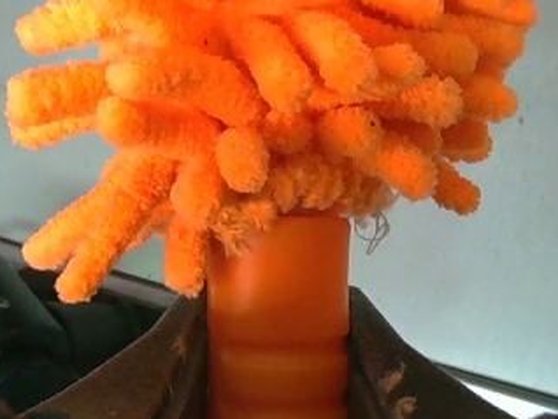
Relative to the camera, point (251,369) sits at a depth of 11.1 centimeters.
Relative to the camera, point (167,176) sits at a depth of 10.6 centimeters.
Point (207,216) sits 10.2 centimeters from the camera.
